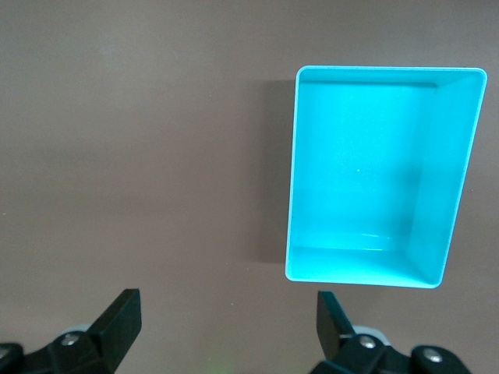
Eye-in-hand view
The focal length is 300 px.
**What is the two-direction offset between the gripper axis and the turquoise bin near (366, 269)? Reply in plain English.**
Move the gripper 0.206 metres to the right and 0.114 metres down.

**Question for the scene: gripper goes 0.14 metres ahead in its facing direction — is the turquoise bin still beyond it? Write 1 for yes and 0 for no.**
1

